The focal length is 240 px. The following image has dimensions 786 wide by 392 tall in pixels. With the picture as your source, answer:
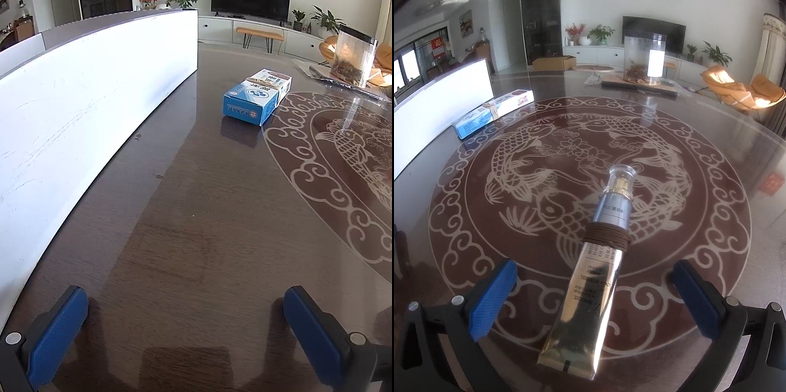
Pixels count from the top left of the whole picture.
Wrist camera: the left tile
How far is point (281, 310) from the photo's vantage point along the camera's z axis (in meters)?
0.10

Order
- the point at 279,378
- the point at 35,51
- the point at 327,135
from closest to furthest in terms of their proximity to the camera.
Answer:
the point at 279,378, the point at 327,135, the point at 35,51

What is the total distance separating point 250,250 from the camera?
129 millimetres

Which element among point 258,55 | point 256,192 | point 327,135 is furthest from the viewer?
point 258,55

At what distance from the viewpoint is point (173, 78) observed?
252 mm

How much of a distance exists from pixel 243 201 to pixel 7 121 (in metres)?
0.14

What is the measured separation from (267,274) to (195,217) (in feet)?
0.18

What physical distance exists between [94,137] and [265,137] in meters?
0.14

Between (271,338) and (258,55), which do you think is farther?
(258,55)

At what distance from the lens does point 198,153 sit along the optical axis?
0.600 feet

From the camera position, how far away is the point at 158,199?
151 millimetres

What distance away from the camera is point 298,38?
6.565 ft

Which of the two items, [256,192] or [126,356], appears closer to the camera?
[126,356]

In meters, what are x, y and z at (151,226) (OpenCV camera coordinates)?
(-0.026, 0.018, 0.137)

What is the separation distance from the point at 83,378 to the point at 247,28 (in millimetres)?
2844

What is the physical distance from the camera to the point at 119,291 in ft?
0.36

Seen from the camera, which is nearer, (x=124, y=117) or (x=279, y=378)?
(x=279, y=378)

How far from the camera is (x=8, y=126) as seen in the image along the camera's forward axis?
77 millimetres

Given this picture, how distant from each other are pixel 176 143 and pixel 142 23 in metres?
0.11

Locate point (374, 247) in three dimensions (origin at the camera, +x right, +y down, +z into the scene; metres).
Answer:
(0.129, 0.032, 0.131)

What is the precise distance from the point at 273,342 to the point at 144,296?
0.227ft

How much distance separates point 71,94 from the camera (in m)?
0.11

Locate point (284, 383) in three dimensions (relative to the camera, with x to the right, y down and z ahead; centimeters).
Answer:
(4.4, 8.7, 8.0)
